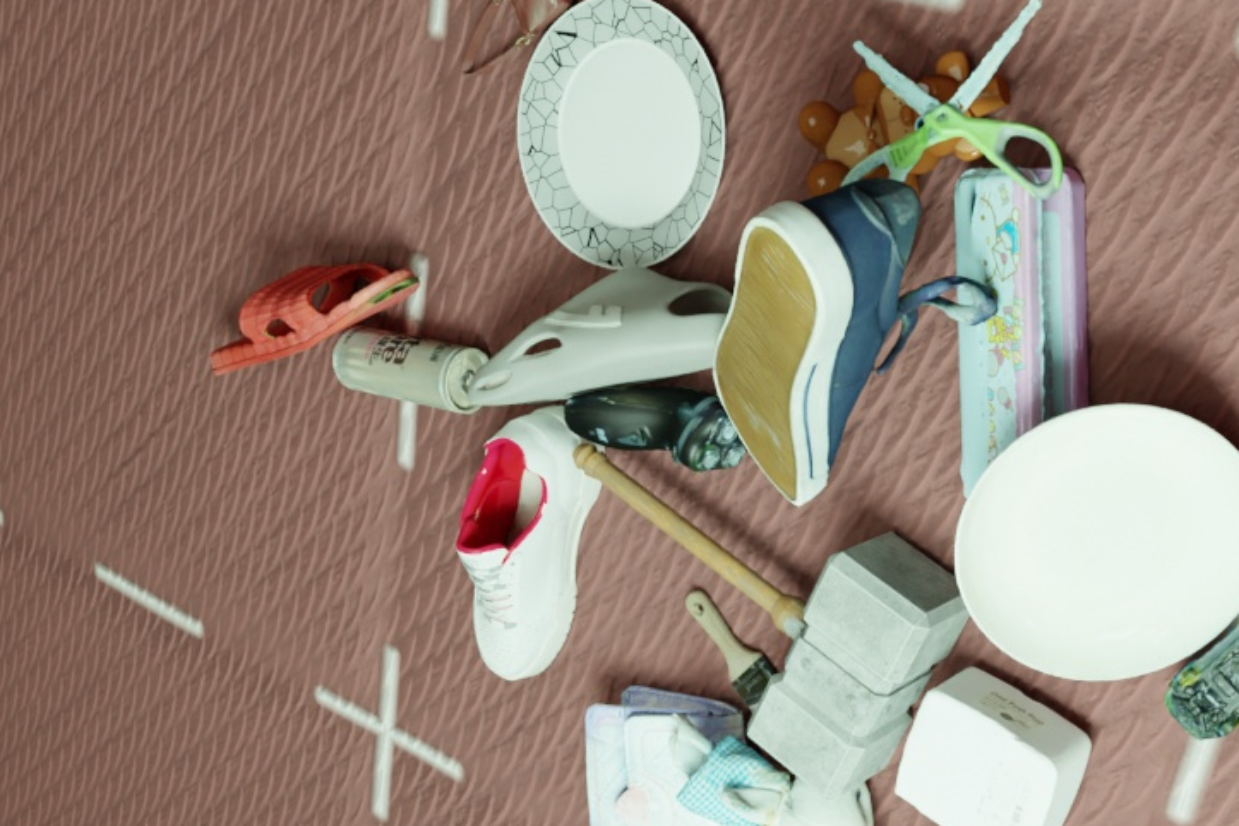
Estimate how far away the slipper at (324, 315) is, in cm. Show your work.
Edges: (211, 369), (414, 271)
Real size across the line of sight ≈ 18.7 cm
Size in pixels = √((414 - 211)² + (369 - 271)²) = 225 px
Focal length ≈ 1570 px
Depth = focal length × real size / size in pixels = 1570 × 18.7 / 225 = 130.5 cm
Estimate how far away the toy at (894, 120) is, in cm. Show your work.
Edges: (796, 131), (1010, 89)
Real size across the line of sight ≈ 13.5 cm
Size in pixels = √((1010 - 796)² + (131 - 89)²) = 218 px
Depth = focal length × real size / size in pixels = 1570 × 13.5 / 218 = 97.2 cm
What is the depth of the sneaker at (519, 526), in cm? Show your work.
Edges: (557, 405), (499, 678)
Real size across the line of sight ≈ 21.8 cm
Size in pixels = √((557 - 499)² + (678 - 405)²) = 279 px
Depth = focal length × real size / size in pixels = 1570 × 21.8 / 279 = 122.7 cm
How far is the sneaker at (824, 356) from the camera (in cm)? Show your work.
Edges: (919, 201), (720, 404)
Real size across the line of sight ≈ 17.9 cm
Size in pixels = √((919 - 720)² + (404 - 201)²) = 284 px
Depth = focal length × real size / size in pixels = 1570 × 17.9 / 284 = 99.0 cm
